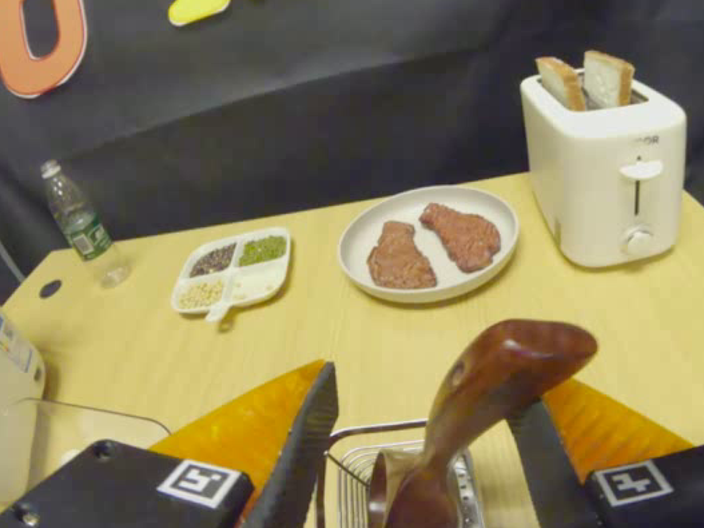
1. Point [557, 285] closer than 20 cm to the lens?
[A] Yes
[B] No
[B]
2. I'm trying to tell which is farther from the camera, point [429, 372] or point [186, 274].
[A] point [429, 372]
[B] point [186, 274]
[B]
3. How far is point [502, 306] from where the picture was taken?
[A] 26.3 cm
[B] 38.1 cm
[B]
4. Estimate how far point [331, 509] lies from point [186, 274] in the physical scene.
[A] 86.8 cm
[B] 20.5 cm
[C] 42.2 cm
[C]
5. Please determine how far apart point [502, 306] and point [92, 306] are.
[A] 31.4 cm
[B] 59.4 cm
[B]
6. Does point [331, 509] lie farther from the camera than point [92, 306]?
[A] No
[B] Yes
[A]
7. Length of the straight line joining point [124, 195] and point [429, 372]?
[A] 34.2 cm
[B] 151.0 cm
[C] 71.8 cm
[C]
